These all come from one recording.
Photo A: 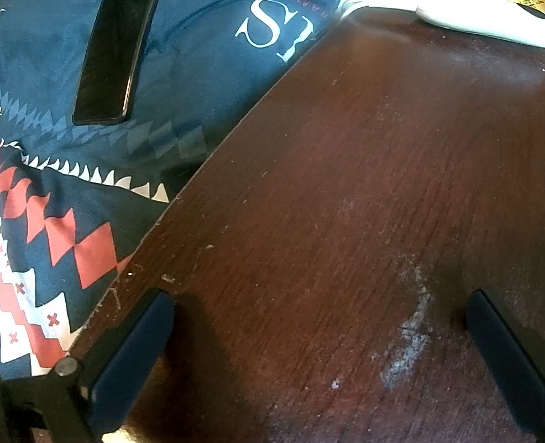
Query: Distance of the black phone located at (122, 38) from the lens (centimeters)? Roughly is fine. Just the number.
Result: 37
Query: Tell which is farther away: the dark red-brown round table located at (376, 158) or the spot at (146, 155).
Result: spot at (146, 155)
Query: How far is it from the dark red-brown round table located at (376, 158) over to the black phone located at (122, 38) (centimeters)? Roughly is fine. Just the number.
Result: 38
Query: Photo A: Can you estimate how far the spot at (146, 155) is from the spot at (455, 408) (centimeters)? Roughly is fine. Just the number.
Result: 34
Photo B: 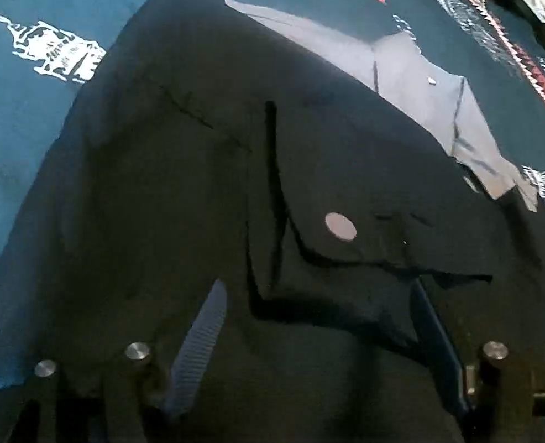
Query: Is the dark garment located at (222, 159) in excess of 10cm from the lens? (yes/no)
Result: Yes.
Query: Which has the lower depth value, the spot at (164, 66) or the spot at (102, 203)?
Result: spot at (102, 203)
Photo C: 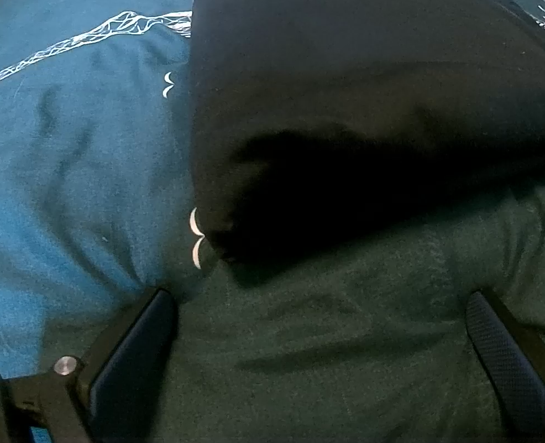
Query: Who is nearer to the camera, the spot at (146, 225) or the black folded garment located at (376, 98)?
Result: black folded garment located at (376, 98)
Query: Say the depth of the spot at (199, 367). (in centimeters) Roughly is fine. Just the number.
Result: 9
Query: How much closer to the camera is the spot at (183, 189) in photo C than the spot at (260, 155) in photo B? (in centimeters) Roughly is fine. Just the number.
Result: 6
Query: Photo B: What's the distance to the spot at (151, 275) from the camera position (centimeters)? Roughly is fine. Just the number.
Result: 13
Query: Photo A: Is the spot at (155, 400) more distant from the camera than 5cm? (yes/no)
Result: Yes.
